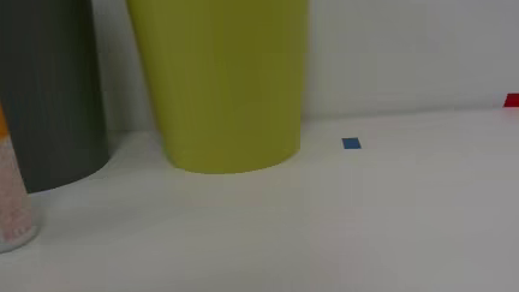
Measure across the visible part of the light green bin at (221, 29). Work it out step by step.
Actual span ≈ 16.8 cm
Edges: (139, 50), (306, 38)
Apparent span = √((306 - 139)² + (50 - 38)²) = 167 px
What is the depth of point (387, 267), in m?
0.320
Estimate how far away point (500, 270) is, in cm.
30.8
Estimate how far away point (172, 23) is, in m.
0.425
